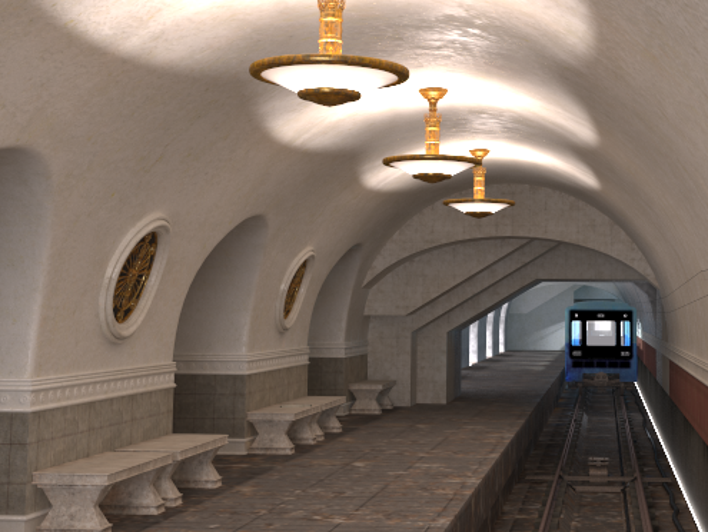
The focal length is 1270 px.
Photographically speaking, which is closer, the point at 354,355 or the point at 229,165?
the point at 229,165

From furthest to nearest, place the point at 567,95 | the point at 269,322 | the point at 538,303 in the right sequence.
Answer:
the point at 538,303, the point at 269,322, the point at 567,95

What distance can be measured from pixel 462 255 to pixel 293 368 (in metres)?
5.64

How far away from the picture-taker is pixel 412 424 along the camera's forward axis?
798 inches

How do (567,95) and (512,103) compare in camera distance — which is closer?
(567,95)

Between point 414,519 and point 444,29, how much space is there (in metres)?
4.19

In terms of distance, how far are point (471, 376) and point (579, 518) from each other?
54.8 feet

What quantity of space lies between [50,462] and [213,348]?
18.5ft

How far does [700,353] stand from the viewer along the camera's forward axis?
48.8 feet

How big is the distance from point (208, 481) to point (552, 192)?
10701mm

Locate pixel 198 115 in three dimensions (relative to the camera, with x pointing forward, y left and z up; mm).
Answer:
(10808, 1304, 1274)

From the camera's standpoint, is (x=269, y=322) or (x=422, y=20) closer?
(x=422, y=20)

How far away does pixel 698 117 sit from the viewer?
7276 millimetres

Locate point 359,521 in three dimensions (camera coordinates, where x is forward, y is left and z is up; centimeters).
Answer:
(1099, -6, -215)

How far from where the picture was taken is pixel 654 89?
7890mm

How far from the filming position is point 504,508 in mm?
18318

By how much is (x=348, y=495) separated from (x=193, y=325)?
4515 mm

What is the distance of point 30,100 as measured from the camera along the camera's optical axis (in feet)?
27.7

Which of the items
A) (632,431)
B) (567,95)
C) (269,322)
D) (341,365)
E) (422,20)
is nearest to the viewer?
(422,20)

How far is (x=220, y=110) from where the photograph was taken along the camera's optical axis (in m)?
11.1

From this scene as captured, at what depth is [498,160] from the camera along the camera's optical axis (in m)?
18.8

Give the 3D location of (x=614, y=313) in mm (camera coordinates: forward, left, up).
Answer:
(37767, -7810, -1459)

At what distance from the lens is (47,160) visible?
9298 millimetres
